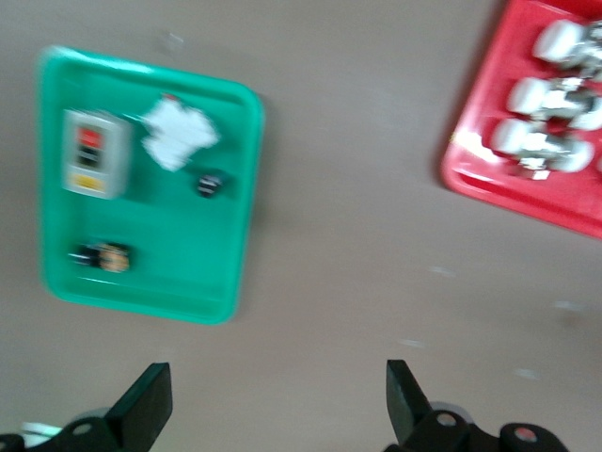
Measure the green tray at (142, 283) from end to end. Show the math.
Physical size ~ 33.1 cm
Endpoints: (119, 309), (156, 66)
Size in the image = sqrt((156 - 119)**2 + (309 - 66)**2) = 246 px
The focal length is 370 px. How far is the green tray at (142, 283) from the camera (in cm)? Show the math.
Depth = focal length * physical size / size in the image = 370 * 33.1 / 246 = 49.8 cm
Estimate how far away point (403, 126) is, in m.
0.472
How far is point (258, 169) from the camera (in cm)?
48.7
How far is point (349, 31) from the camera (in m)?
0.438
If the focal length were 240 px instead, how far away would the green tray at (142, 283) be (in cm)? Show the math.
Depth = focal length * physical size / size in the image = 240 * 33.1 / 246 = 32.3 cm
